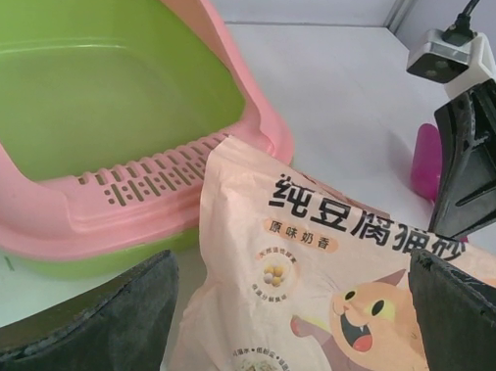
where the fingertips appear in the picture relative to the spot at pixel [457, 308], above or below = above
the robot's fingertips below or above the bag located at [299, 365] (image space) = above
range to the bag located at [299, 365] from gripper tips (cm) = 17.6
